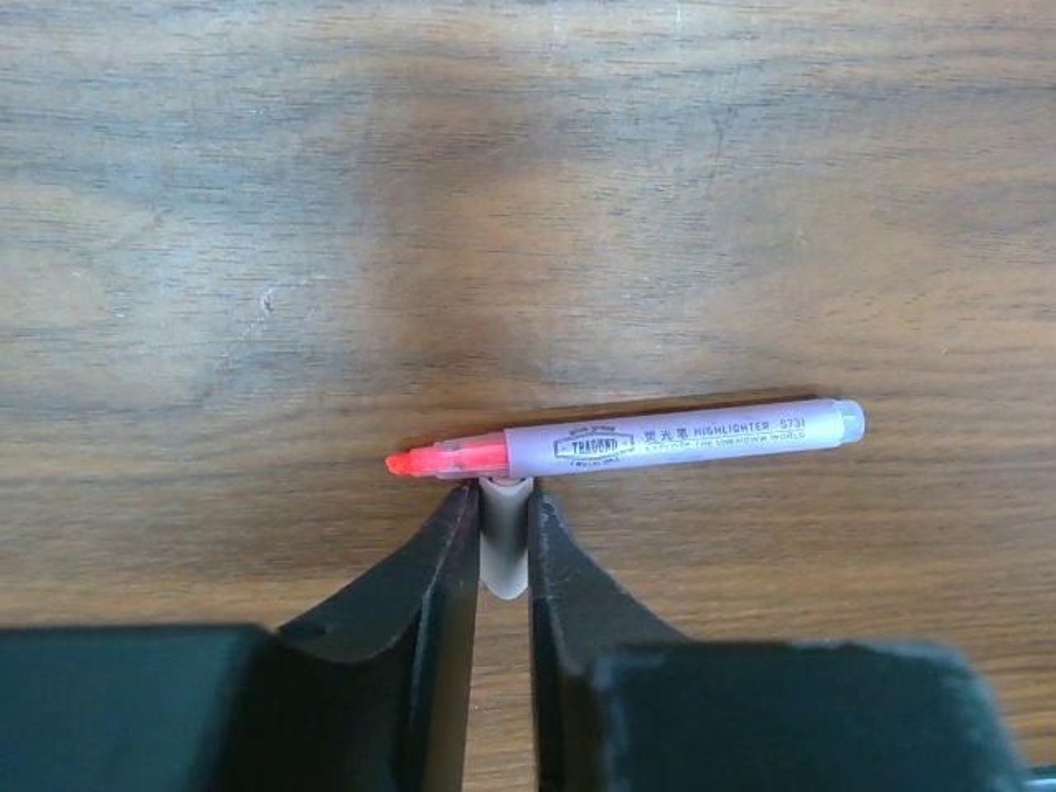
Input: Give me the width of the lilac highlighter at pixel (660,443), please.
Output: 0.011 m
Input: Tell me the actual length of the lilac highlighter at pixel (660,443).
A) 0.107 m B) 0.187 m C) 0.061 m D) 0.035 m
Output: A) 0.107 m
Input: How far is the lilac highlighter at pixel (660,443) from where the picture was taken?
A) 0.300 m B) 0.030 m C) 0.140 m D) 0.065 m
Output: C) 0.140 m
